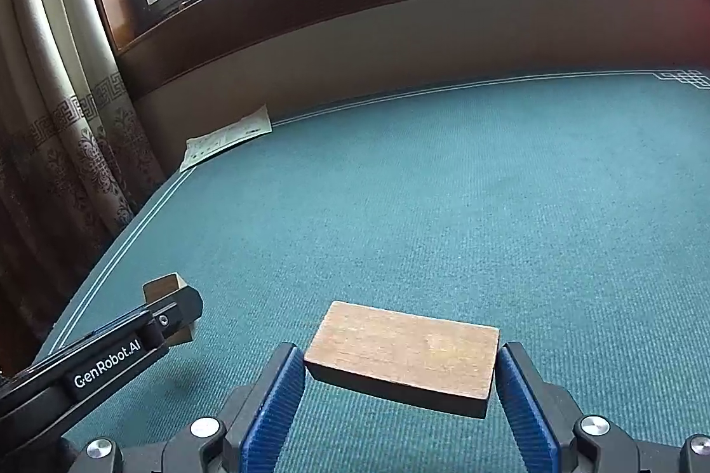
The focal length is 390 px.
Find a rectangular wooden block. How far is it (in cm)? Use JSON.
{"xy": [402, 357], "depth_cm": 11.6}
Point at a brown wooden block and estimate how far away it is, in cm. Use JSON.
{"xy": [169, 283], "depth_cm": 19.2}
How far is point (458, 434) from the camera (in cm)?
15.1
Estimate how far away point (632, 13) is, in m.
0.420
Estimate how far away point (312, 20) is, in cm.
50.9
